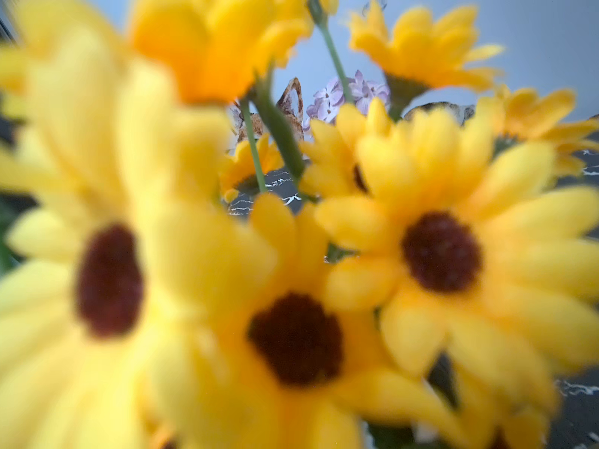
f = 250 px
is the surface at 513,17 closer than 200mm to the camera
no

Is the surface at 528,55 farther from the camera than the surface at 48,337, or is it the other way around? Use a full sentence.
Of the surface at 528,55 and the surface at 48,337, the more remote from the camera is the surface at 528,55.

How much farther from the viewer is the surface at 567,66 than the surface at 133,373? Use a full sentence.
The depth of the surface at 567,66 exceeds that of the surface at 133,373 by 313mm.

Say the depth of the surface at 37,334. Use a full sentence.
The z-distance from the camera to the surface at 37,334 is 68mm.

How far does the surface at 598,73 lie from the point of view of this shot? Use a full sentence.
Looking through the camera, the surface at 598,73 is about 370mm away.

